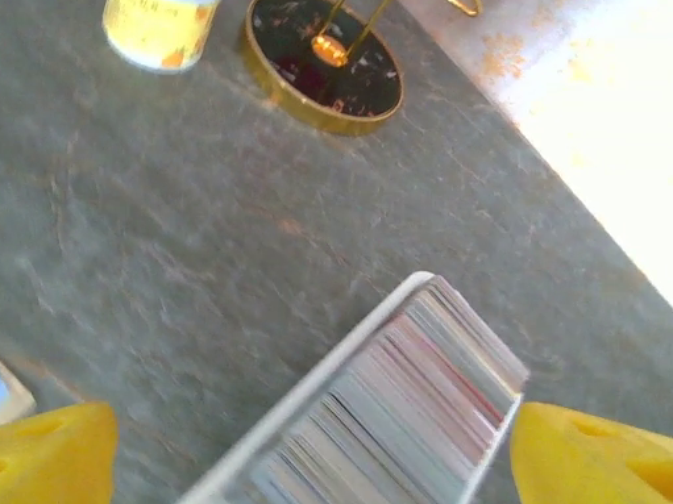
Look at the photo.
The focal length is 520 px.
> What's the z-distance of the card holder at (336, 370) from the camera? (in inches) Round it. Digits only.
11
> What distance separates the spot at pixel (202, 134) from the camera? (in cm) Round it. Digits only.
36
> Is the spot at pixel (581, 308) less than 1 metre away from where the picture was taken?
yep
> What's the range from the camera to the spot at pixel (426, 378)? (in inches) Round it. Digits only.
11
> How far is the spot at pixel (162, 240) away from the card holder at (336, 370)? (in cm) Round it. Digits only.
13
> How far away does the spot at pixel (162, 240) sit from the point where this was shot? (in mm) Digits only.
307
